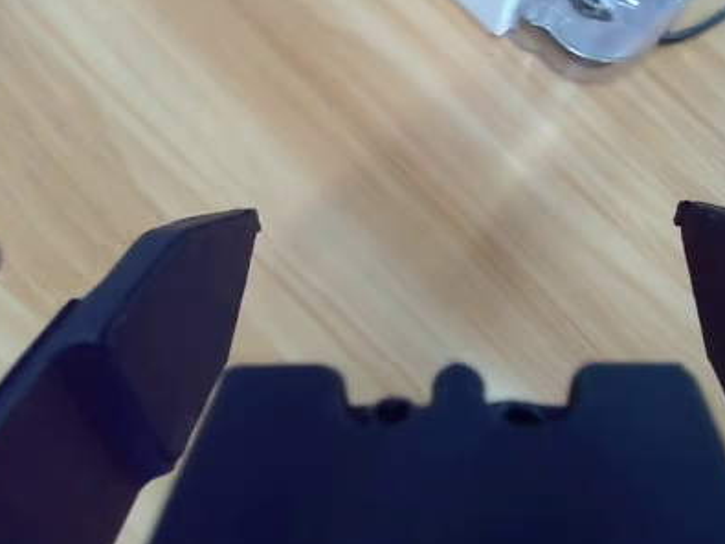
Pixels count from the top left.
How far are the surface at x=711, y=109 and the surface at x=285, y=43 from each other? Measure in centimeters. Return JSON. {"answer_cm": 24.6}
Estimate depth: the surface at x=375, y=283. Measure in centimeters. Return JSON. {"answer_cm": 28.6}
please estimate depth for the surface at x=285, y=43
Measure in centimeters. Return JSON. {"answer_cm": 31.0}
Estimate the distance that separates the surface at x=160, y=399 and the surface at x=375, y=283. Measure in centimeters. Return JSON. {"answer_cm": 20.0}
Let me know the depth of the surface at x=360, y=100. Measure in centimeters. Return JSON. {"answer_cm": 30.1}
From this vantage point, how far off is the surface at x=160, y=399? Measure in centimeters. Return JSON. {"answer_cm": 9.0}
Tell me the distance from the camera to the surface at x=489, y=175. Measure in centimeters. Return JSON. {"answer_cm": 28.8}
Tell me how far into the scene the surface at x=434, y=272 sits, measured from the camera. Measure in centimeters. Return JSON. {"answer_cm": 28.4}
